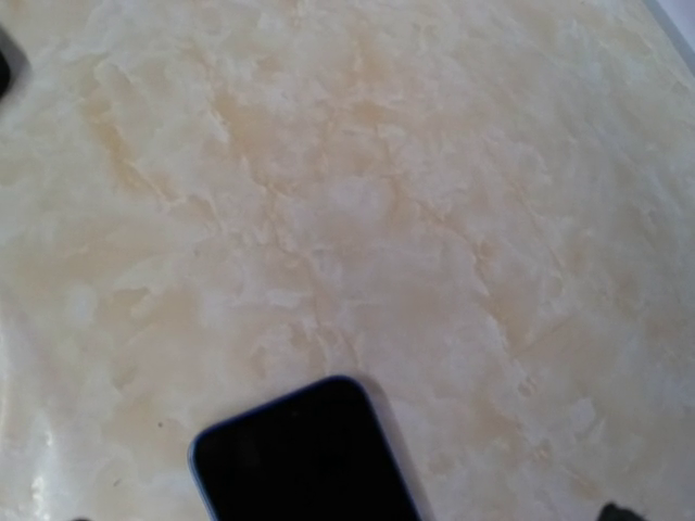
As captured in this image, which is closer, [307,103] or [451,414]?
[451,414]

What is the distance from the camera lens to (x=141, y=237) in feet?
0.70

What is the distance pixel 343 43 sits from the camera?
0.840 feet

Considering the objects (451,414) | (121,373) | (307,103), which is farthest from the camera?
(307,103)

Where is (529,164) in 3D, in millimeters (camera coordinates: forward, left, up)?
(261, -92, 47)

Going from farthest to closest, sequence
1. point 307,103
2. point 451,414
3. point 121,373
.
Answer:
point 307,103, point 451,414, point 121,373

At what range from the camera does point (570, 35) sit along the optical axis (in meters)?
0.29

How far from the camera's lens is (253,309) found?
8.55 inches

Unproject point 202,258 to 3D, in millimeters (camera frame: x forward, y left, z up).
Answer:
(218, 56, 1)

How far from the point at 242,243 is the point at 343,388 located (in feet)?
0.23

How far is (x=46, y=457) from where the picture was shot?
18.7 centimetres

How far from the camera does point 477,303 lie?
0.24m

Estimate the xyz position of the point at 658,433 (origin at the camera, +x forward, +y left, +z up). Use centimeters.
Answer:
(24.2, -15.5, -8.4)

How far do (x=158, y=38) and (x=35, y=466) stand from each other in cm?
18.9

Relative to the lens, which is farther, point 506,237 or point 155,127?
point 506,237

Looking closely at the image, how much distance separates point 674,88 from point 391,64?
18.5 centimetres

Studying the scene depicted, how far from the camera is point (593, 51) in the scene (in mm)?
291

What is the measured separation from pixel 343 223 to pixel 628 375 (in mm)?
155

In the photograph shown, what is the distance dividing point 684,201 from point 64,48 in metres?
0.33

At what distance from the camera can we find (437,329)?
0.758 feet

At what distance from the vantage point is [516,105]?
26.8 cm

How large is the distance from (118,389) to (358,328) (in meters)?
0.10

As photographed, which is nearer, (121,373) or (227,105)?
(121,373)
